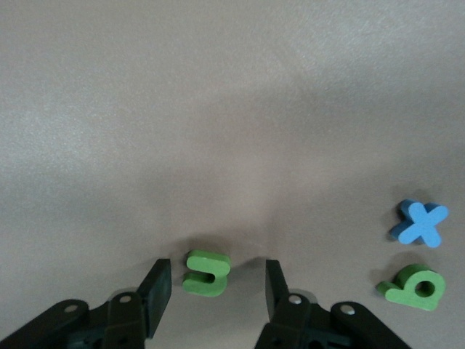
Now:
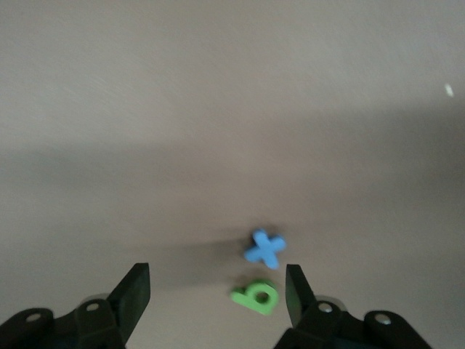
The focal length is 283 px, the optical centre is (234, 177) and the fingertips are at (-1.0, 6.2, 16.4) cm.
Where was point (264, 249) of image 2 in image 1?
[421, 223]
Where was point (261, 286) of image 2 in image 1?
[421, 274]
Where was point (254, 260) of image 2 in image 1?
[409, 241]
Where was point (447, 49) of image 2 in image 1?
out of view
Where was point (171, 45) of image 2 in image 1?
out of view
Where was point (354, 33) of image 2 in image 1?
out of view
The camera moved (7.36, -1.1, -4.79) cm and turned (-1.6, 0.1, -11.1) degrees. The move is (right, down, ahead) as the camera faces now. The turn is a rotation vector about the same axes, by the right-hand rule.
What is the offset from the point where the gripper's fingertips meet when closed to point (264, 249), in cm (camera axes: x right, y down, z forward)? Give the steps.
Same point in image 1: (421, 223)
Lens distortion: small
With the camera's turn undone = (421, 223) rotated by (1.6, -0.1, 11.1) degrees = (408, 250)
Parallax in x = 408 - 264 = 144 px
Pixels from centre = 408 - 234 = 174 px
Depth = (focal length * move right - pixels from centre * move ahead) / parallax = (283 * 7.36 - 174 * (-4.79)) / 144 = (2082.88 - (-833.46)) / 144 = 2916.34 / 144 = 20.3 cm
Right of the camera = (x - centre x) * depth / focal length = (264 - 234) * 20.3 / 283 = 2.2 cm
Down from the camera = (y - centre y) * depth / focal length = (249 - 177) * 20.3 / 283 = 5.2 cm
From the fingertips = (right, down, depth) - fingertips = (2.2, 5.2, 20.3) - (-1.0, 6.2, 16.4) = (3.2, -1.0, 3.9) cm
Between the fingers? no
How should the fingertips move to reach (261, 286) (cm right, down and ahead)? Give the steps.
Same point in image 1: (421, 274)
Lens distortion: small
With the camera's turn undone = (421, 274) rotated by (1.6, -0.1, 11.1) degrees = (397, 299)
Parallax in x = 397 - 261 = 136 px
Pixels from centre = 397 - 234 = 163 px
Depth = (focal length * move right - pixels from centre * move ahead) / parallax = (283 * 7.36 - 163 * (-4.79)) / 136 = (2082.88 - (-780.77)) / 136 = 2863.65 / 136 = 21.1 cm
Right of the camera = (x - centre x) * depth / focal length = (261 - 234) * 21.1 / 283 = 2.0 cm
Down from the camera = (y - centre y) * depth / focal length = (286 - 177) * 21.1 / 283 = 8.1 cm
From the fingertips = (right, down, depth) - fingertips = (2.0, 8.1, 21.1) - (-1.0, 6.2, 16.4) = (3.0, 1.9, 4.7) cm
Between the fingers? no
